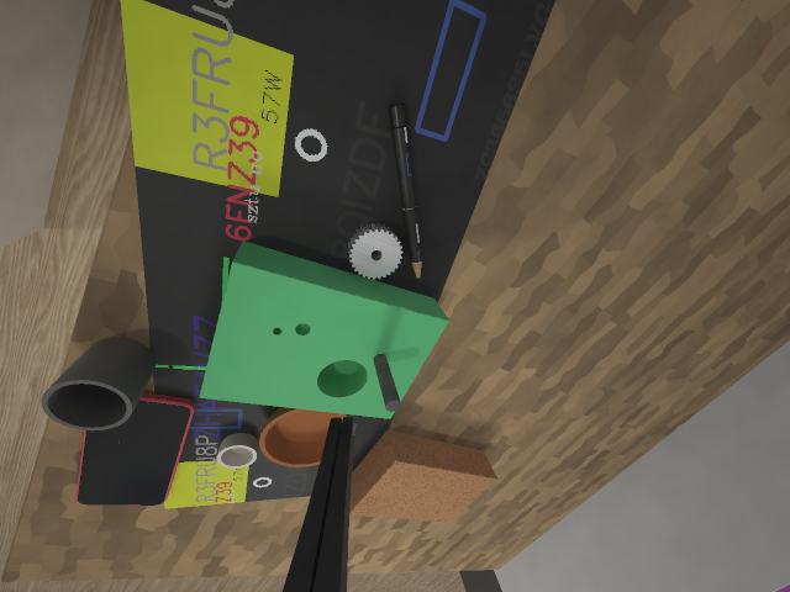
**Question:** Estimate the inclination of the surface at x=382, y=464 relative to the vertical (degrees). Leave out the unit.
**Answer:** 1

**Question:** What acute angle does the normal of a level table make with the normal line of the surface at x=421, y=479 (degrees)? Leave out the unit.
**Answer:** 0

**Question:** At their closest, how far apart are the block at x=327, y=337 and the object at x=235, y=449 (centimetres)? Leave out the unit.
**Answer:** 7.9

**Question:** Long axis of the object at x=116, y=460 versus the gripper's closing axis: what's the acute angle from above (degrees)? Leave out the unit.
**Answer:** 64

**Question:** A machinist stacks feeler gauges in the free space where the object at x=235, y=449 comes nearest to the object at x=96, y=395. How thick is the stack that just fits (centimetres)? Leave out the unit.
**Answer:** 9.6

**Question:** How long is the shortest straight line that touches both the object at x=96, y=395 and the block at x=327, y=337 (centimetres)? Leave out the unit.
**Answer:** 3.7

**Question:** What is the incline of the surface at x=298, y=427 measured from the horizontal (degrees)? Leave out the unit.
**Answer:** 0

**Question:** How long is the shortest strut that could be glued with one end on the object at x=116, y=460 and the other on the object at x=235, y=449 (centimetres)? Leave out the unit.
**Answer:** 3.0

